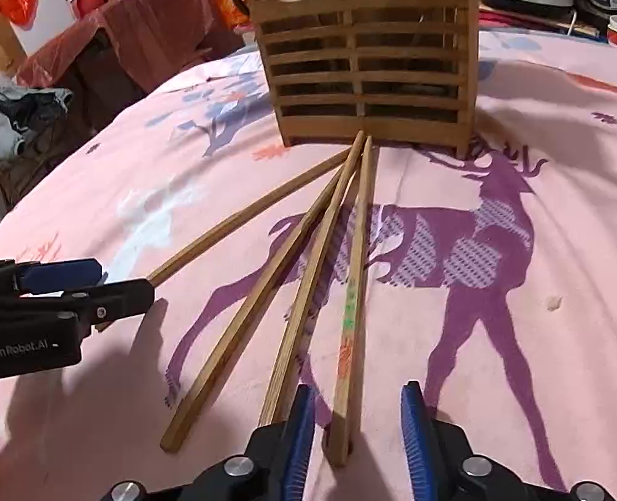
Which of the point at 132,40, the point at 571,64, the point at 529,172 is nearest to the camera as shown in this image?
the point at 529,172

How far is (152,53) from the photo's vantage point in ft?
5.047

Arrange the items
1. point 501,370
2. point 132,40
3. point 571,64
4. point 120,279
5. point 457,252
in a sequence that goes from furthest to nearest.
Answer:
point 132,40, point 571,64, point 120,279, point 457,252, point 501,370

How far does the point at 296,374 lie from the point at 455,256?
0.090 meters

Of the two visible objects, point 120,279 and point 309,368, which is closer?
point 309,368

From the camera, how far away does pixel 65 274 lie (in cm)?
20.9

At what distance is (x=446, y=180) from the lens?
0.692 ft

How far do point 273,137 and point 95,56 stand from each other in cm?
176.9

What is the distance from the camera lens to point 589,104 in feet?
0.836

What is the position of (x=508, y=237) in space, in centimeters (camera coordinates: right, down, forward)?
(9.6, -0.9, 16.6)

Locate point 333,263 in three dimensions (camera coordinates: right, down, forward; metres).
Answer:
(0.012, 0.006, 0.183)

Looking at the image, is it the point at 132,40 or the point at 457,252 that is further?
the point at 132,40

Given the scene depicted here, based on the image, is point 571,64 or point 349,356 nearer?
point 349,356

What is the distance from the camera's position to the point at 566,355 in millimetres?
116

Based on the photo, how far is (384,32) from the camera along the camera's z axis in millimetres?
201

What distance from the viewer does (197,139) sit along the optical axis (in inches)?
13.45

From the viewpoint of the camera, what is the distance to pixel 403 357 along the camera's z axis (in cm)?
13.8

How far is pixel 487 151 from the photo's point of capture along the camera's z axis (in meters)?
0.224

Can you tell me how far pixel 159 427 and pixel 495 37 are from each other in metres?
0.540

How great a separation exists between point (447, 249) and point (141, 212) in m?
0.220

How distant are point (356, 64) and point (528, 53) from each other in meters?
0.286

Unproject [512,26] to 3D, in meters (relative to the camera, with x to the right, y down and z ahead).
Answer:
(0.396, -0.486, 0.602)

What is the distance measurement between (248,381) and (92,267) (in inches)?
5.93
